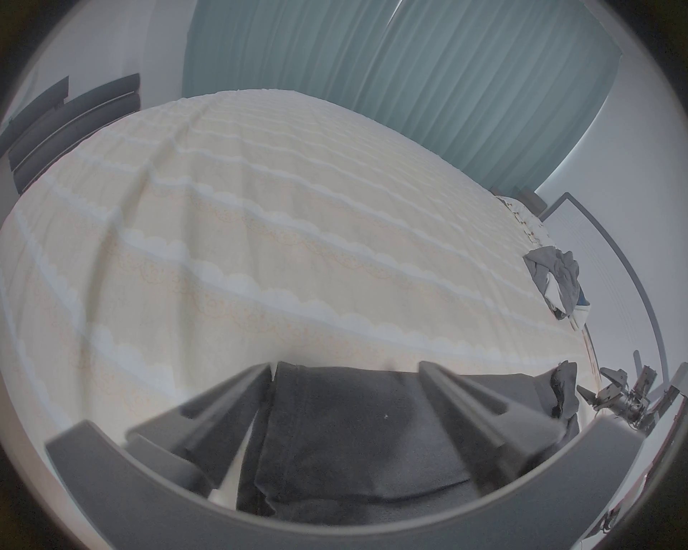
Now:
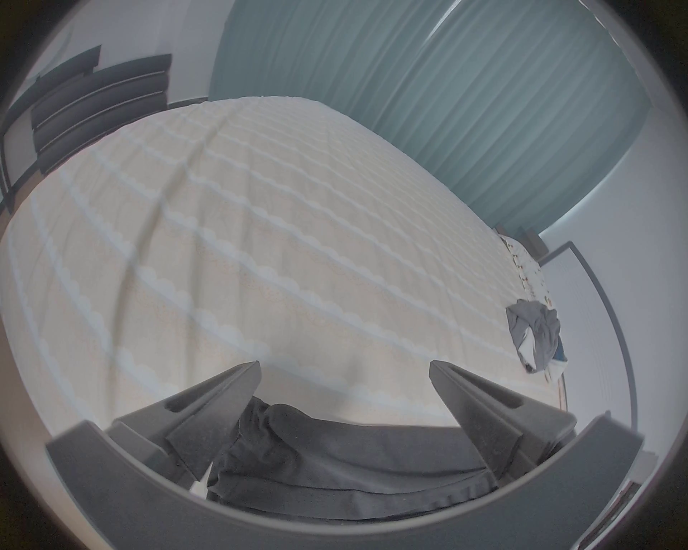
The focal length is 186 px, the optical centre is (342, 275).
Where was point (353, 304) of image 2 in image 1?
[383, 245]
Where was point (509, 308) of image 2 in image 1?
[525, 257]
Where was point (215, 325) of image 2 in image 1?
[220, 276]
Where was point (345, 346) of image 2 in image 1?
[387, 288]
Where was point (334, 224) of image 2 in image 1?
[340, 175]
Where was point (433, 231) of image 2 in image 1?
[437, 186]
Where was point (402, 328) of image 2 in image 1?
[440, 269]
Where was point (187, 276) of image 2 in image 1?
[181, 227]
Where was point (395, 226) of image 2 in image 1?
[401, 180]
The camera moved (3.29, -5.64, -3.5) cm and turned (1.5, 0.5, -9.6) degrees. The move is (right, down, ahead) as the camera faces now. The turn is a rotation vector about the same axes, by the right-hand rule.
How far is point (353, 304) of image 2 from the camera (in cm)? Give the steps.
Match in image 1: (383, 245)
Lens distortion: small
With the camera's turn undone = (383, 245) rotated by (-1.5, -0.5, 9.6) degrees = (385, 257)
Disparity in y = 257 - 304 = -47 px
Pixels from centre = 257 - 275 = -18 px
Depth = (focal length * move down - pixels from centre * move ahead) / disparity = (186 * (-5.64) - (-18) * (-3.5)) / (-47) = (-1049.04 - 63) / (-47) = -1112.04 / (-47) = 23.7 cm
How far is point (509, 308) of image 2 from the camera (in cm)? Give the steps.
Match in image 1: (525, 257)
Lens distortion: too large to triangulate
Estimated depth: about 46.9 cm
